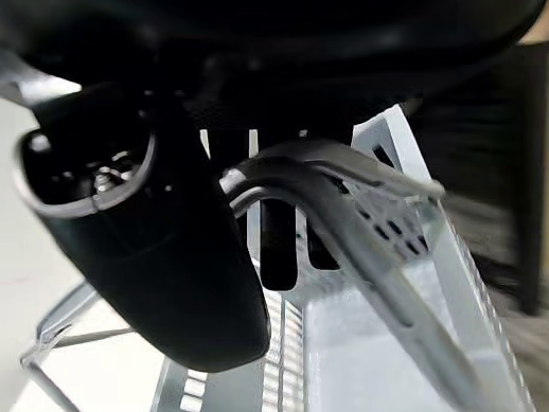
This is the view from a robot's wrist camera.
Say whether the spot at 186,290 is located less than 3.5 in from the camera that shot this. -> Yes
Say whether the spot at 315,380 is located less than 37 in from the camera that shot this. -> Yes
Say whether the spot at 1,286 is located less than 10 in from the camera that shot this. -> No
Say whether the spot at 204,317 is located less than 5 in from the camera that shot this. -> Yes
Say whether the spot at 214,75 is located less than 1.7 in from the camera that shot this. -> No
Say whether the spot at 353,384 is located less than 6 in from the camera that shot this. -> No
